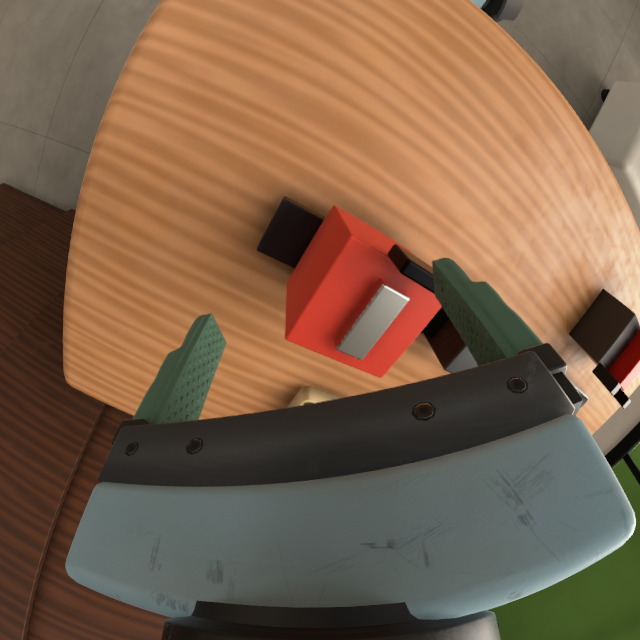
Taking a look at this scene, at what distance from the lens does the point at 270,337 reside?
0.364 m

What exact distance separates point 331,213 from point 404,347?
127 mm

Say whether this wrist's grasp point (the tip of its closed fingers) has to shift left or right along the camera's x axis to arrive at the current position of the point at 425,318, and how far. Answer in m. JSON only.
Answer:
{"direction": "right", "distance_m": 0.078}

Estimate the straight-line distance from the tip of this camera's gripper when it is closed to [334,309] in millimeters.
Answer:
64

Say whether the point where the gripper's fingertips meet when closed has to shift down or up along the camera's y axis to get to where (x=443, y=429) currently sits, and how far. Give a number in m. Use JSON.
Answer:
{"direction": "down", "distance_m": 0.028}

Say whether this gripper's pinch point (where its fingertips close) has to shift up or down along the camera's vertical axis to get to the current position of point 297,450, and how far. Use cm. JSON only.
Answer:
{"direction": "down", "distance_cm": 3.3}

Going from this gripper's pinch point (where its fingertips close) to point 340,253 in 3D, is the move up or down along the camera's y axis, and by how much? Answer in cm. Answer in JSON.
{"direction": "up", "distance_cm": 3.4}

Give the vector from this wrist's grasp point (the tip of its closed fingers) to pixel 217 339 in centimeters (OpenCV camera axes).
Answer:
(-5.3, 1.8, 0.2)

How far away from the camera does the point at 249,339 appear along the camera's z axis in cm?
36.4

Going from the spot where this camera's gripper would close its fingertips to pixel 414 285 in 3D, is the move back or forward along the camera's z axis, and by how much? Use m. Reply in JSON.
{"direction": "forward", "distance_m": 0.058}

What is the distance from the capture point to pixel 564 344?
1.377 feet

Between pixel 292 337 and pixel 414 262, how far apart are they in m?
0.103

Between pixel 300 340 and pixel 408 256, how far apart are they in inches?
3.90

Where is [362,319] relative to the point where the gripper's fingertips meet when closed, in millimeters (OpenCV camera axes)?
(27, 8, 58)

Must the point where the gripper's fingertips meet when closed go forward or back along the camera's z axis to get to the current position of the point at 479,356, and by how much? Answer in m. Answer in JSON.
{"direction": "back", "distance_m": 0.053}

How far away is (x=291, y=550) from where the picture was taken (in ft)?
0.129

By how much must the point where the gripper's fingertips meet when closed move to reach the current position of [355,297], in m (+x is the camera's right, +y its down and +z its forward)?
(0.023, -0.007, 0.060)

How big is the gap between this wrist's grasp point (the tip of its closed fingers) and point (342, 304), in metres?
0.064

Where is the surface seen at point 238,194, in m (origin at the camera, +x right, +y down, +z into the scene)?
(-0.077, -0.119, 0.274)

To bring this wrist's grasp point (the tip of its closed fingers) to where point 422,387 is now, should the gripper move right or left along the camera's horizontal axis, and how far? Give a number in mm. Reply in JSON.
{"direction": "right", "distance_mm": 20}
